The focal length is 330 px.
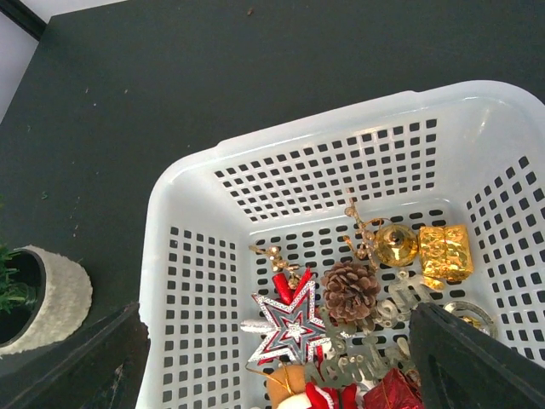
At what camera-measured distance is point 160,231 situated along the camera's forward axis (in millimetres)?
249

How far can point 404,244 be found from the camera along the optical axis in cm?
25.6

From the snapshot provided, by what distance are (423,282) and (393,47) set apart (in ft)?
0.801

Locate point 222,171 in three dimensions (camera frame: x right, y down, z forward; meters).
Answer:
(-0.036, -0.026, 0.259)

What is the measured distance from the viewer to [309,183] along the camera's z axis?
270mm

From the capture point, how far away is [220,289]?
28.5 centimetres

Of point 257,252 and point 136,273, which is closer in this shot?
point 257,252

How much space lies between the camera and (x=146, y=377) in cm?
21.2

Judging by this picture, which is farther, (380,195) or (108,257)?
(108,257)

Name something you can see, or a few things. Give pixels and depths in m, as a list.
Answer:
- basket (341, 119): 0.222 m
- silver-red star (294, 328): 0.278 m
- ornaments (281, 375): 0.263 m
- gold bauble (397, 244): 0.252 m
- gold gift box (445, 251): 0.233 m
- pine cone (349, 290): 0.244 m

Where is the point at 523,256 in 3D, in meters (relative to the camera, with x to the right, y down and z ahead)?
(0.154, 0.031, 0.200)

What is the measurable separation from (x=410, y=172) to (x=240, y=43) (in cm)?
29.2

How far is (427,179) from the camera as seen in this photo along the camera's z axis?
0.262 metres

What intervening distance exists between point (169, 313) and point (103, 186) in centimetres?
26.6

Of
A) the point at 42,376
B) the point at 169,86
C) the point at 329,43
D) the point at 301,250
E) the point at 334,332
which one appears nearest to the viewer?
the point at 42,376

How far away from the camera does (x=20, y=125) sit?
1.817 feet

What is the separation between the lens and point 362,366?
0.810 feet

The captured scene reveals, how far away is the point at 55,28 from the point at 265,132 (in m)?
0.613
